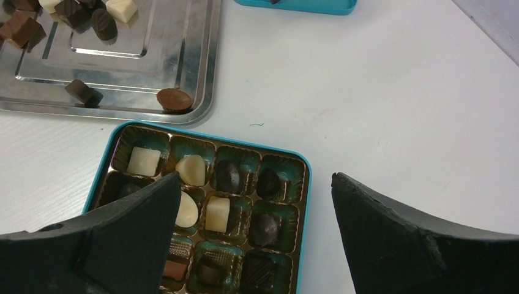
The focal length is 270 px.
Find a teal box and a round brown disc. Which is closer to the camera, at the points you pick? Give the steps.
Teal box: at (231, 249), depth ≈ 24.8 cm
Round brown disc: at (174, 99), depth ≈ 29.1 cm
Depths: 24.8 < 29.1
Closer: teal box
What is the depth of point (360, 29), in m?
0.38
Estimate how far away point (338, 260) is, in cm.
28.0
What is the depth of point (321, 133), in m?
0.32
